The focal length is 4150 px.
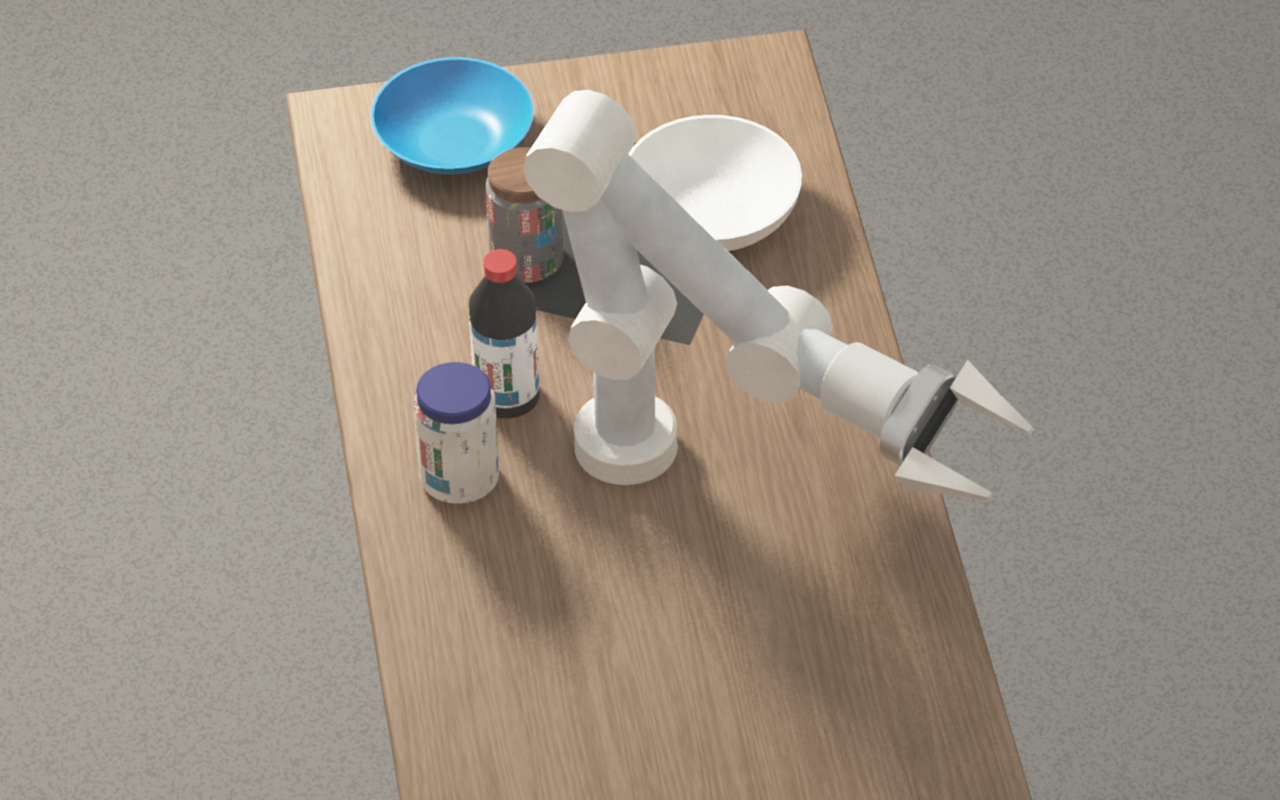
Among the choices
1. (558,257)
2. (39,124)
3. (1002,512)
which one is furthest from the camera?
(39,124)

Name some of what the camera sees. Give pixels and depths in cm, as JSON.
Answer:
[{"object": "bottle", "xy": [505, 335], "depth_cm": 384.2}, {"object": "jar", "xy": [456, 432], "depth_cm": 377.3}]

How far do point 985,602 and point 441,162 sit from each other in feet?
3.54

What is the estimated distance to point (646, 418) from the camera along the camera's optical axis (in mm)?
3834

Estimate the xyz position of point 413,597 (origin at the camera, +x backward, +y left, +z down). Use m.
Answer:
(-3.773, 0.206, 0.179)

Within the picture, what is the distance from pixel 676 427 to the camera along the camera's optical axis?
12.696 ft

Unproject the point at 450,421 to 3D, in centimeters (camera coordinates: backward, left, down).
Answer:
(-376.6, 17.2, 2.0)

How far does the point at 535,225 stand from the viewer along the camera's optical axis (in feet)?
13.08

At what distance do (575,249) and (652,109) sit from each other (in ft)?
1.81

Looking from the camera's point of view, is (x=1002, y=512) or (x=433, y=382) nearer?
(x=433, y=382)

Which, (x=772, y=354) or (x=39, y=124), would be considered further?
(x=39, y=124)

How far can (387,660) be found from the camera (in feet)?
12.21

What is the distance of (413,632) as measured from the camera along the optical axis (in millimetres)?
3745

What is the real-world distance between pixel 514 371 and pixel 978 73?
1.81 meters

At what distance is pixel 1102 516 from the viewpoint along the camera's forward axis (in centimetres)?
500.4

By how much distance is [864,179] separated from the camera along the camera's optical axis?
5.41 metres

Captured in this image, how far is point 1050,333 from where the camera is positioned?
521.6 centimetres

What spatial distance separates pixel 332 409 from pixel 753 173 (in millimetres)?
1154
